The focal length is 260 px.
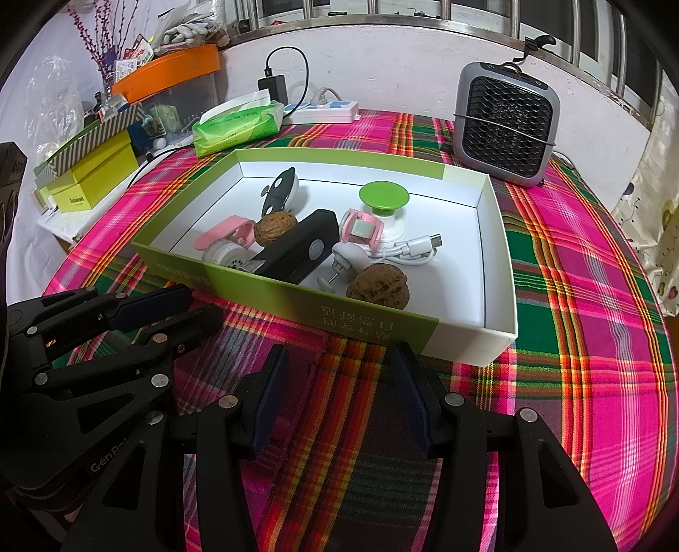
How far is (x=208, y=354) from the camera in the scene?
0.131 meters

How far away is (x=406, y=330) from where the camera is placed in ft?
0.355

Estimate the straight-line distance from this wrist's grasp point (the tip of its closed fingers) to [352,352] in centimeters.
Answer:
0.7

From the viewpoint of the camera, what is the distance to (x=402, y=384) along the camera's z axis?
0.317 feet

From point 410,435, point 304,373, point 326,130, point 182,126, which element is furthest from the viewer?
point 182,126

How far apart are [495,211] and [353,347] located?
12.8 cm

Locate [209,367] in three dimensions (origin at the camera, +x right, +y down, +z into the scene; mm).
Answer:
(-70, 45, 126)

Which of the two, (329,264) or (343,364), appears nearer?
(343,364)

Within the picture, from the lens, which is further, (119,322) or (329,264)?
(329,264)

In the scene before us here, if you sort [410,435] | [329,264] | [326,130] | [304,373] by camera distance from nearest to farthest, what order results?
[410,435] < [304,373] < [329,264] < [326,130]

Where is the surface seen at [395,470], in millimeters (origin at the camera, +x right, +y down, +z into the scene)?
(25, 81, 91)

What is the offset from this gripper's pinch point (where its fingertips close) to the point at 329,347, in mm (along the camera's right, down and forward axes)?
(-5, -4, 2)

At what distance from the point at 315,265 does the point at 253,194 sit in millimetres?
119

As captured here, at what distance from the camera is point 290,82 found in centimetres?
44.9

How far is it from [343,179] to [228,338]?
0.165 metres

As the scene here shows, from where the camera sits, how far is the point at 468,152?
0.774ft

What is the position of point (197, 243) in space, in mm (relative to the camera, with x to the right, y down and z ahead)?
(-90, -26, 149)

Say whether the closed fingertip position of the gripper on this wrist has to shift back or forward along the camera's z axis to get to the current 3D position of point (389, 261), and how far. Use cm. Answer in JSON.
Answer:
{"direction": "forward", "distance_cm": 3.3}

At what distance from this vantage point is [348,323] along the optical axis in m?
0.120

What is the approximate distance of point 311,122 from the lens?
0.376 meters

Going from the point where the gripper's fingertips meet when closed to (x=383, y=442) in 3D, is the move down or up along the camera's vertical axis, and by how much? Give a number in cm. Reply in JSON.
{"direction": "down", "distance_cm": 3.3}

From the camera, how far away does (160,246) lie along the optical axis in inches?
6.82

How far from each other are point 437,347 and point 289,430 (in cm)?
7.8

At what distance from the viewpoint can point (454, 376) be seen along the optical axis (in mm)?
116

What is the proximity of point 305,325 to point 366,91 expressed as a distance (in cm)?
51.4

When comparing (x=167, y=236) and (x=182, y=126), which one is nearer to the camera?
(x=167, y=236)

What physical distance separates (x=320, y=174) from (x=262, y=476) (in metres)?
0.231
